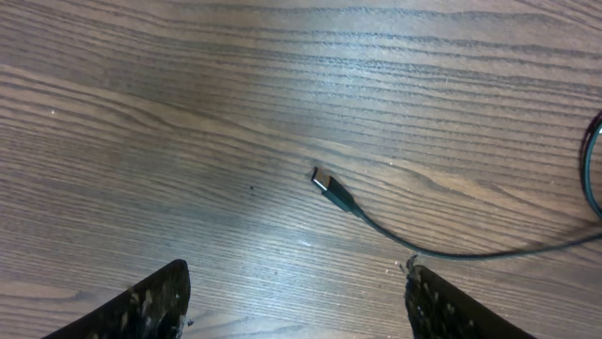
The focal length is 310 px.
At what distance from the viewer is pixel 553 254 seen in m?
0.265

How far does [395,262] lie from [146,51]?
24.1 centimetres

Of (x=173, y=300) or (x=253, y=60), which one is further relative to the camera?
(x=253, y=60)

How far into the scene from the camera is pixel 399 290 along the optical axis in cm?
26.4

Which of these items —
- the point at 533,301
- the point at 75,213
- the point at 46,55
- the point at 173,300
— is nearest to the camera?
the point at 173,300

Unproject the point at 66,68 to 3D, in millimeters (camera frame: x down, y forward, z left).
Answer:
(-64, 190, 148)

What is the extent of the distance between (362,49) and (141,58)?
14.2 centimetres

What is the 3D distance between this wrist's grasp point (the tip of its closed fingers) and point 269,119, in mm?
135

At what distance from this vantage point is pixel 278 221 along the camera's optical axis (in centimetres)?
23.4

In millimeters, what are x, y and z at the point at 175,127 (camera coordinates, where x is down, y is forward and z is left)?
(-29, 206, 86)

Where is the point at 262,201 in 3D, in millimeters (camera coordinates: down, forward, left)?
(23, 228, 29)

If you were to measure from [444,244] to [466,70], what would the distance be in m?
0.138

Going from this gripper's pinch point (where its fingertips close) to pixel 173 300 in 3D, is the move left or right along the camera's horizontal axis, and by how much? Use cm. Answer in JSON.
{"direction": "left", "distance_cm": 3.6}

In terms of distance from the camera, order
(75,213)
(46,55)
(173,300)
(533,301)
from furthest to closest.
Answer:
(533,301) → (75,213) → (46,55) → (173,300)

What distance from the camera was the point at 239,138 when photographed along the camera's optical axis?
0.696 ft

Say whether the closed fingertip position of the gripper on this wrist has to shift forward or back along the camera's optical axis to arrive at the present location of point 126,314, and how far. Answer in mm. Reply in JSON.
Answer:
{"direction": "back", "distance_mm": 31}

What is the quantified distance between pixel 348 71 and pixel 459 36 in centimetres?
7.7

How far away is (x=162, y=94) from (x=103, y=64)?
0.039 metres

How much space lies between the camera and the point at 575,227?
10.11 inches

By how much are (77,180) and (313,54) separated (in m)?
0.185

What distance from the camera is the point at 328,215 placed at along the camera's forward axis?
236mm

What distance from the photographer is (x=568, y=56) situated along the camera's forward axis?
8.31 inches

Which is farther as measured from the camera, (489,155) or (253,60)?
(489,155)

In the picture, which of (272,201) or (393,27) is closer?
(393,27)

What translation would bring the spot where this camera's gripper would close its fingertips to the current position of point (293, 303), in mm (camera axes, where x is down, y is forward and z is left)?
(80, 165, 7)

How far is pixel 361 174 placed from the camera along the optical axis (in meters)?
0.227

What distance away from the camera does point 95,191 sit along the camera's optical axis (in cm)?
21.6
